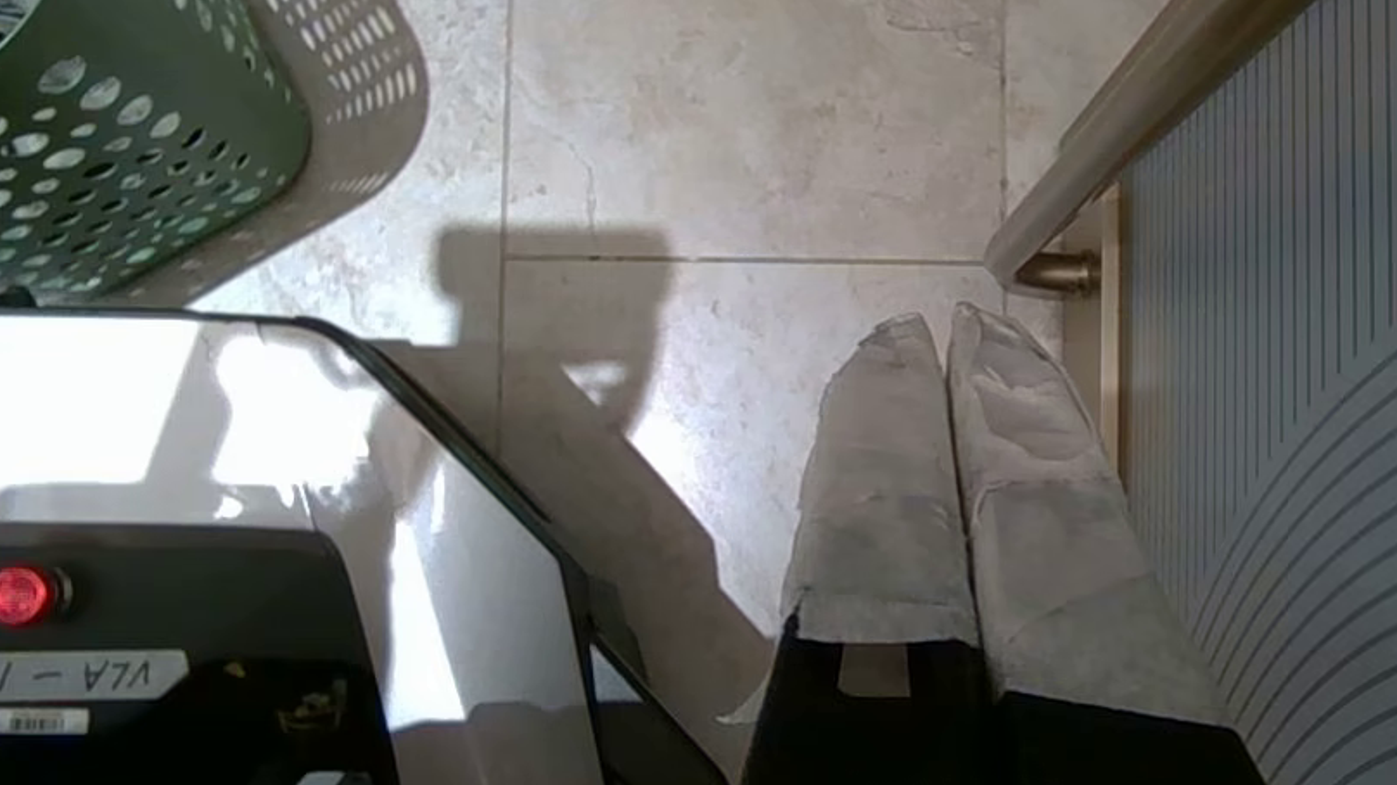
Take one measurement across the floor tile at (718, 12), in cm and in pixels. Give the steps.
True size ≈ 32.3 cm
Edges: (514, 12), (998, 12)
Size in pixels = 998 - 514 = 484 px
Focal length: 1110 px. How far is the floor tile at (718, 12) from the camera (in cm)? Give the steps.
Depth = focal length · true size / size in pixels = 1110 · 32.3 / 484 = 74.1 cm
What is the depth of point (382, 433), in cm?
47.3
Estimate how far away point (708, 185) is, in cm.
73.2
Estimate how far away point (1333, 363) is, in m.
0.380
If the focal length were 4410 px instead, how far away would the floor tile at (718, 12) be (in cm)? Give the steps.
Depth = focal length · true size / size in pixels = 4410 · 32.3 / 484 = 294.3 cm
